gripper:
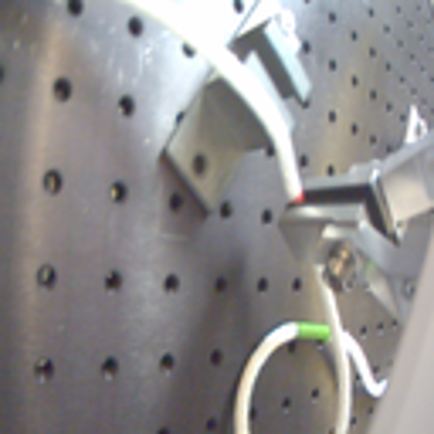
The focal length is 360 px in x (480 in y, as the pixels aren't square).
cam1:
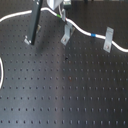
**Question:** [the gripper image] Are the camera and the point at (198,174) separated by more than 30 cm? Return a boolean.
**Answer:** false

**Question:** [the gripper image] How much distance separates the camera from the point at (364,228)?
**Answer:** 10.1 cm

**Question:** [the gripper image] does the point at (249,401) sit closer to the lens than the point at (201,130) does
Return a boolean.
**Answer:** false

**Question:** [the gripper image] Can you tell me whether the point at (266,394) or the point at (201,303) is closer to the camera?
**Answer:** the point at (201,303)

